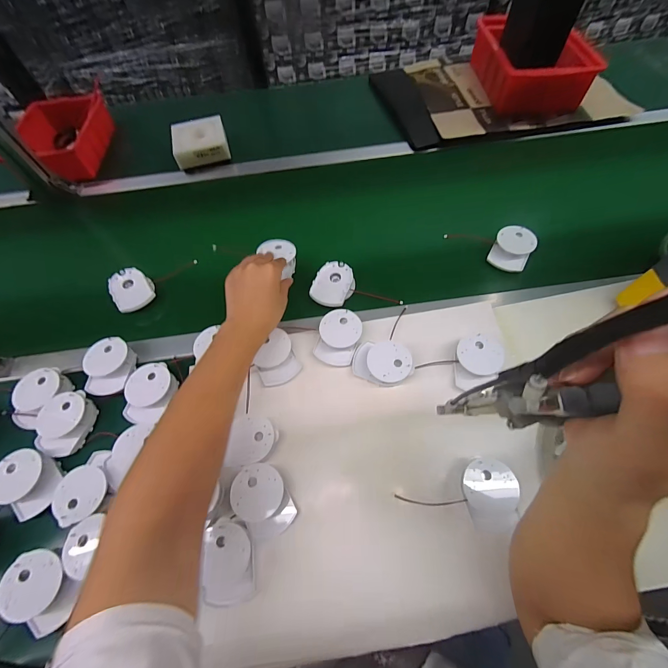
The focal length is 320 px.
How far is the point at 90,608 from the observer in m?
0.210

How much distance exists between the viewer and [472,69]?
33.71 inches

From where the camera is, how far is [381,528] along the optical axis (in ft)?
1.330

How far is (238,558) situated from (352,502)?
0.484 ft

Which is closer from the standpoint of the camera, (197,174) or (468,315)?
(468,315)

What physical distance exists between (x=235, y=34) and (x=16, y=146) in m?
1.540

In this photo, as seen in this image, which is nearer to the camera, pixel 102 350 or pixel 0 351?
pixel 102 350

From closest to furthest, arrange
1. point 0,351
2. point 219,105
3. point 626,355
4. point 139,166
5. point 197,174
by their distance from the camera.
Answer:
point 626,355
point 0,351
point 197,174
point 219,105
point 139,166

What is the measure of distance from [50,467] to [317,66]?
2.147 metres

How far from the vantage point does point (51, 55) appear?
160.1cm

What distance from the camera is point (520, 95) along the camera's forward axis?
2.290 ft

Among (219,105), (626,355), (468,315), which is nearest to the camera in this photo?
(626,355)

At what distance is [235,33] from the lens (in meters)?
1.654

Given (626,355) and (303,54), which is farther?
(303,54)

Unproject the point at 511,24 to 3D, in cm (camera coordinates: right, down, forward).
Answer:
(39.7, -68.9, 71.5)

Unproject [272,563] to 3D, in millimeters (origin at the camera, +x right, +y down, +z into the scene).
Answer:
(-71, 266, 369)

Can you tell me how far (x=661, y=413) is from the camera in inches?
4.61

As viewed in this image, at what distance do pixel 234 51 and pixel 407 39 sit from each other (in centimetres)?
92.1

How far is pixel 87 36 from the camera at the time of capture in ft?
5.018

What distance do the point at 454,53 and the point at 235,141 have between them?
1.316 metres

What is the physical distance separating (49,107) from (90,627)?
110.5 cm

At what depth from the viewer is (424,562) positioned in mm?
384

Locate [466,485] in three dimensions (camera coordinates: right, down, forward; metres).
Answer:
(0.163, 0.187, 0.390)
